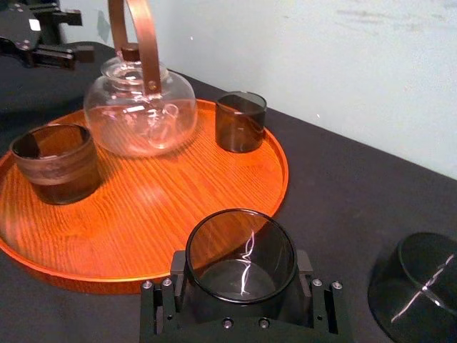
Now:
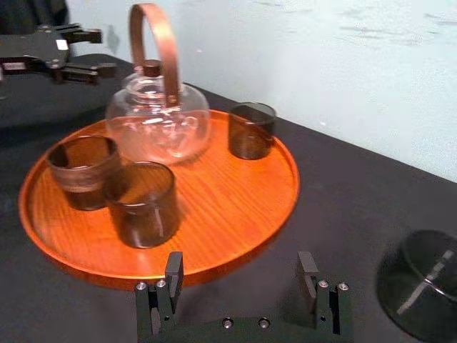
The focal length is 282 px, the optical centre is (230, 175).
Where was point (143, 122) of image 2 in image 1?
[124, 111]
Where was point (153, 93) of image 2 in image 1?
[134, 79]
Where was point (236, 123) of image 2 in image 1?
[224, 114]
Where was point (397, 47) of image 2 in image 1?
[397, 33]
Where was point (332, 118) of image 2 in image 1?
[327, 110]
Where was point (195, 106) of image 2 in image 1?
[180, 95]
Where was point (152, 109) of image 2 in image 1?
[133, 97]
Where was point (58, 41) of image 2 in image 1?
[30, 21]
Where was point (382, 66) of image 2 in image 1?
[381, 53]
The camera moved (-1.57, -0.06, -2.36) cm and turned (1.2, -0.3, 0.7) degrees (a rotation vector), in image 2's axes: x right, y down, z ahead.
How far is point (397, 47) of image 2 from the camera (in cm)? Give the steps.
In image 1: (397, 33)
Lens distortion: small
Without the rotation = (397, 33) rotated by (-1.2, 0.3, -0.7) degrees = (396, 38)
Parallax in y = 38 - 47 = -9 px, too small to triangulate
Depth by eye ≈ 36.4 cm
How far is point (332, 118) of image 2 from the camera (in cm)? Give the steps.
In image 1: (327, 110)
Lens distortion: small
Without the rotation = (327, 110) rotated by (-1.2, 0.3, -0.7) degrees = (327, 115)
Parallax in x = 327 - 332 = -5 px, too small to triangulate
Depth by eye ≈ 46.6 cm
